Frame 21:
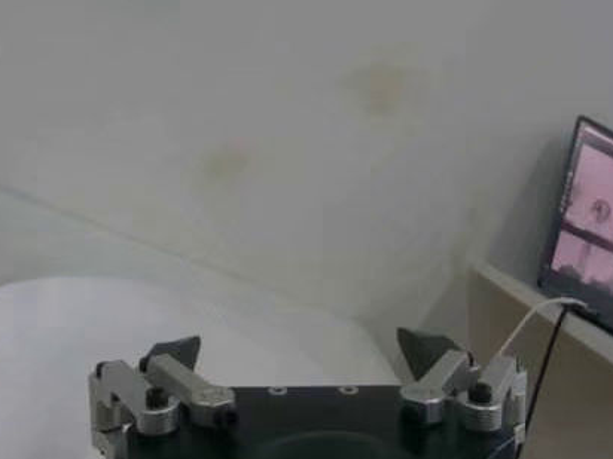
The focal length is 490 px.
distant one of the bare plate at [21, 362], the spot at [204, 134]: the spot at [204, 134]
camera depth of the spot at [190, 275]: 63.4 cm
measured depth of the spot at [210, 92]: 65.1 cm
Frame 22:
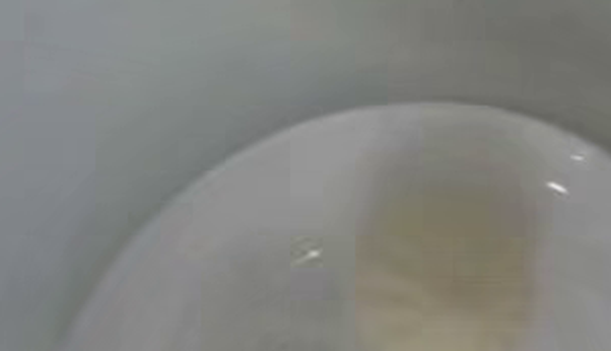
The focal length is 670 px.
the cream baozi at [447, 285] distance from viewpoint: 28.7 cm
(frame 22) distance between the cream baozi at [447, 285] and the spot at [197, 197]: 11.1 cm
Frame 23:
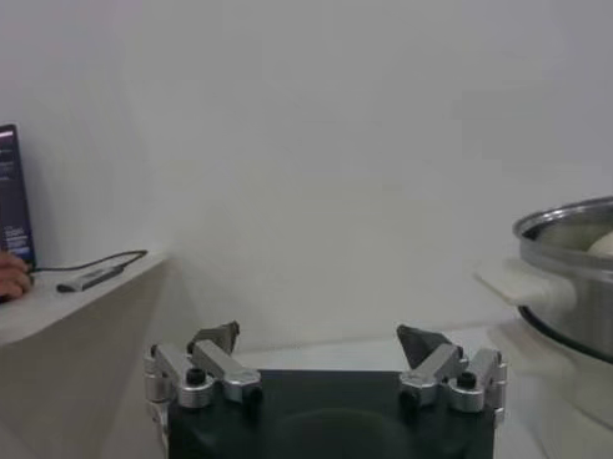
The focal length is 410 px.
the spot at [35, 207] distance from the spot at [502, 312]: 84.3 cm
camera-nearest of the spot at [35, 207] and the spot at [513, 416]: the spot at [513, 416]
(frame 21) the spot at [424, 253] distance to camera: 75.8 cm
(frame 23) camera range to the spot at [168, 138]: 70.2 cm
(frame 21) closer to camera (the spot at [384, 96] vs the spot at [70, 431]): the spot at [70, 431]
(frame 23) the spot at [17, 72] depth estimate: 71.4 cm
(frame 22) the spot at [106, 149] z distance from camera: 29.6 cm
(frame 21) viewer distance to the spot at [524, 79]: 73.5 cm
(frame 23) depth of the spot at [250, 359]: 70.1 cm
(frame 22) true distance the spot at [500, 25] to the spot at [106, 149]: 18.0 cm
